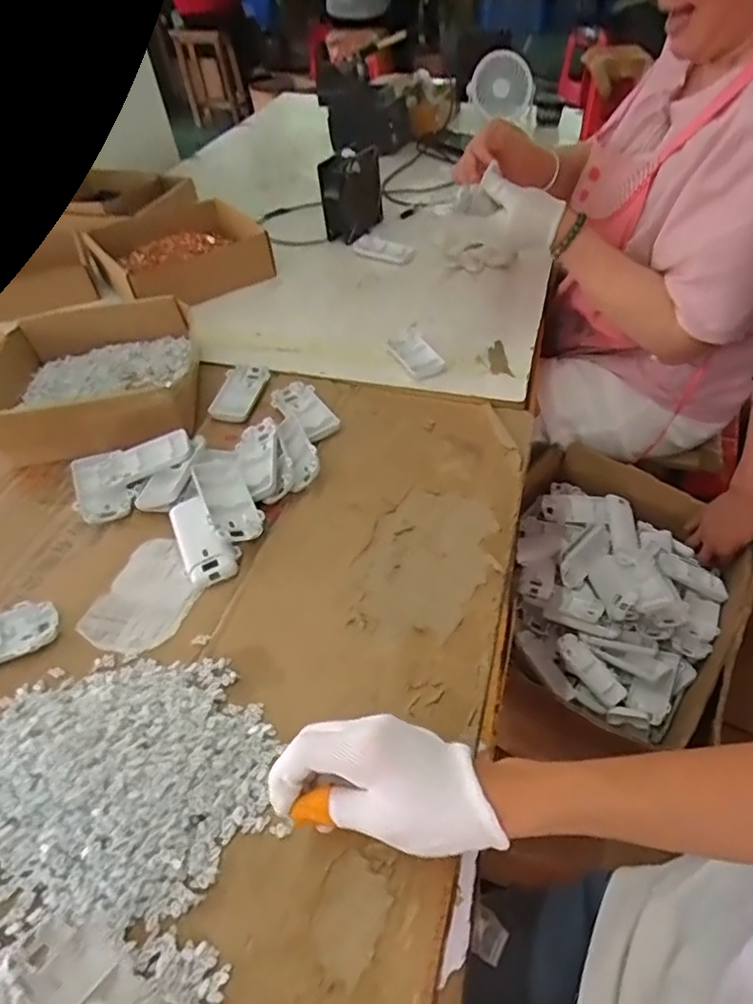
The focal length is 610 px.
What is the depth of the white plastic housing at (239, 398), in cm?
72.8
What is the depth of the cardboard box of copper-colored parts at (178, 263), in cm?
89.2
